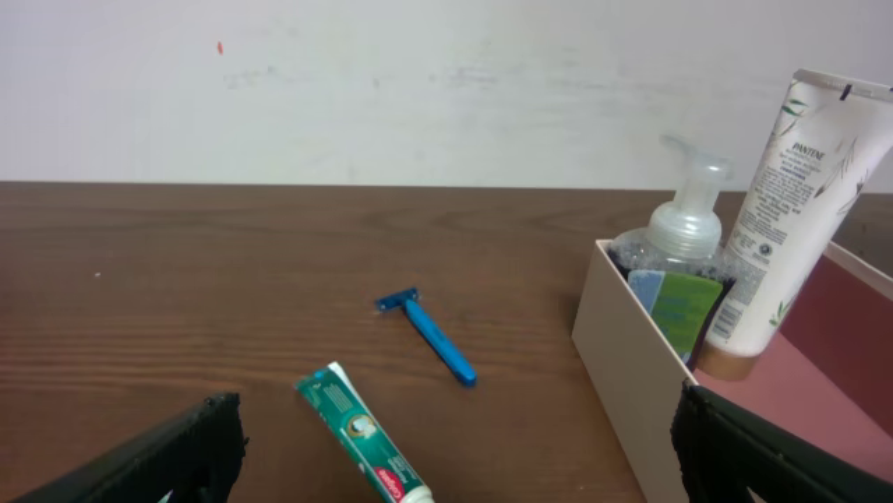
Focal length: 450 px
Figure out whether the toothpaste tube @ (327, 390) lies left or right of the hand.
left

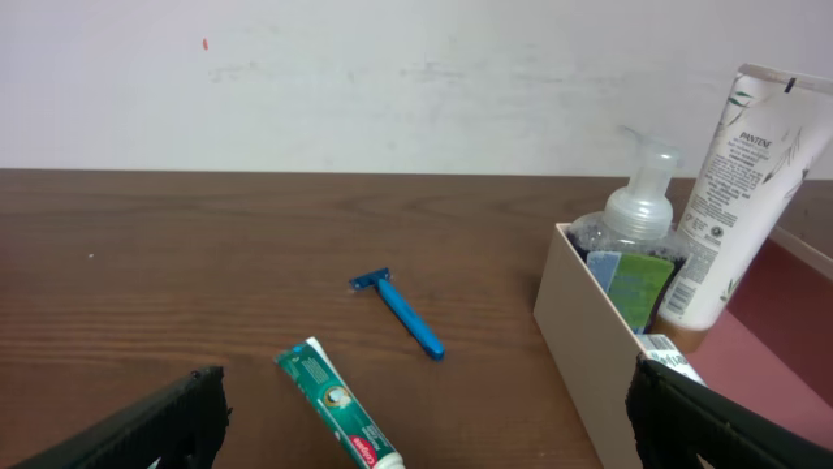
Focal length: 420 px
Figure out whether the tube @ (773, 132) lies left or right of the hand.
right

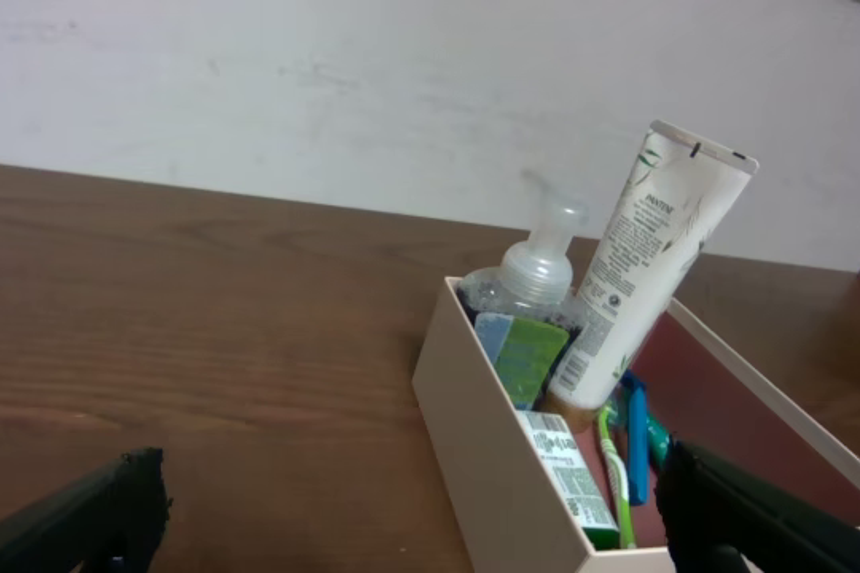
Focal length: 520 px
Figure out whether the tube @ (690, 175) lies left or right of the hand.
right

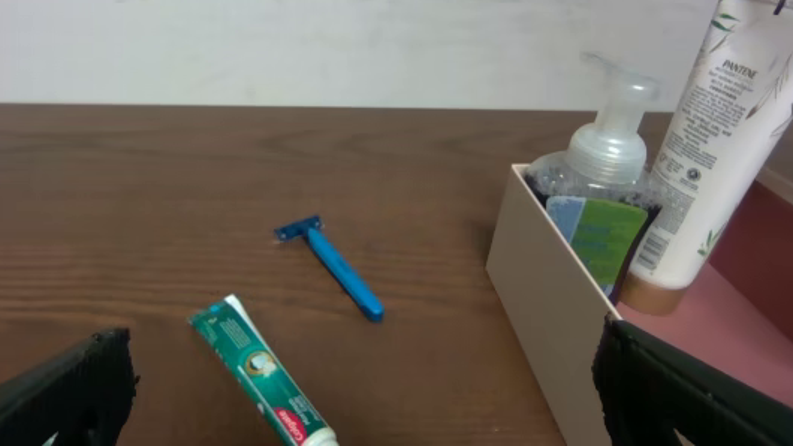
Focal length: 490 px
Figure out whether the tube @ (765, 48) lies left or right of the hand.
right

